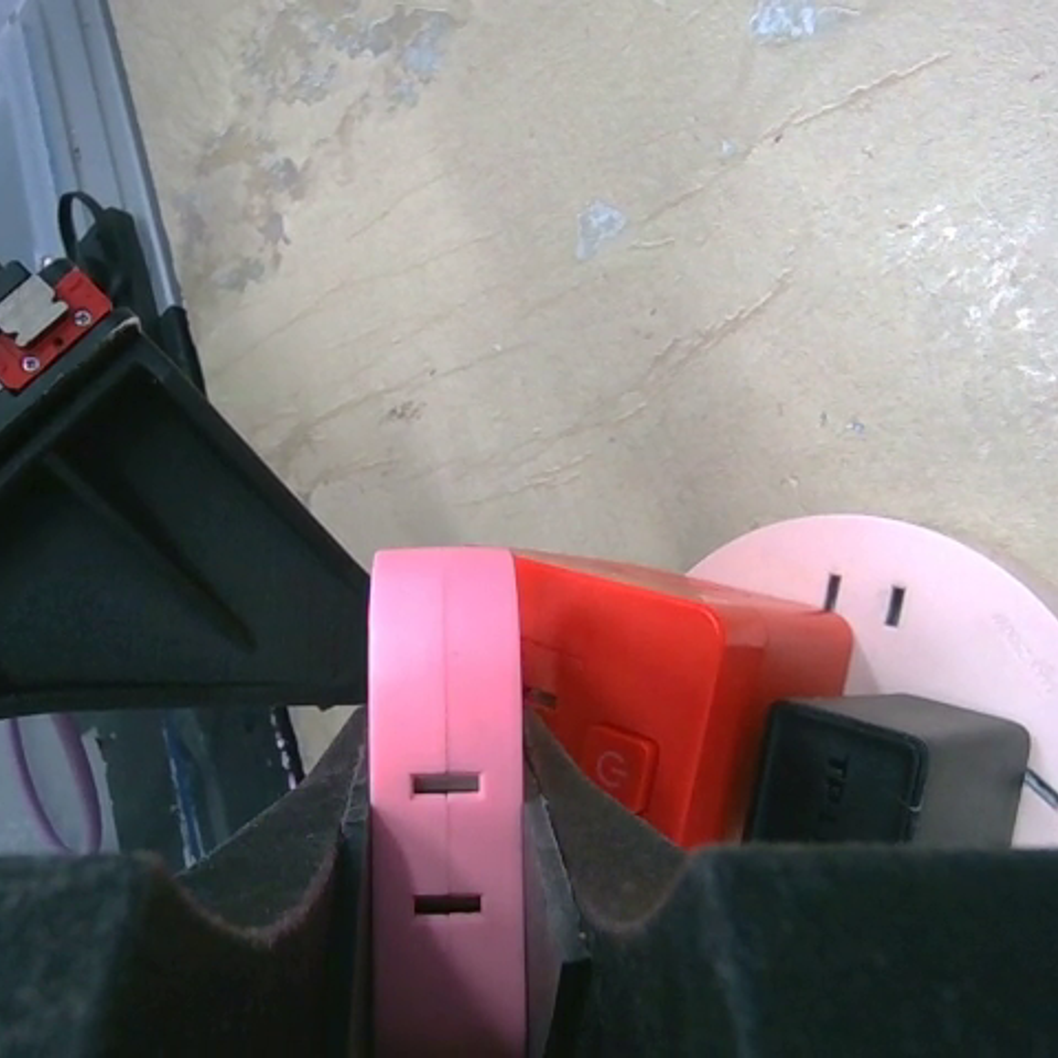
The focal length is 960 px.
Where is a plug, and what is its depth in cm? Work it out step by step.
Pixel: (446, 752)
Edges: (371, 804), (523, 801)
Apparent size = √((523 − 371)² + (804 − 801)²) = 152 px
True size ≈ 1.5 cm
Distance from the camera = focal length × true size / apparent size = 960 × 1.5 / 152 = 9.5 cm
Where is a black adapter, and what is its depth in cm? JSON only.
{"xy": [887, 772], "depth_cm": 15.7}
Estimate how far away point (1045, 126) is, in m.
0.203
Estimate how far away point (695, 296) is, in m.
0.254
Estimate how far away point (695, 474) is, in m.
0.249
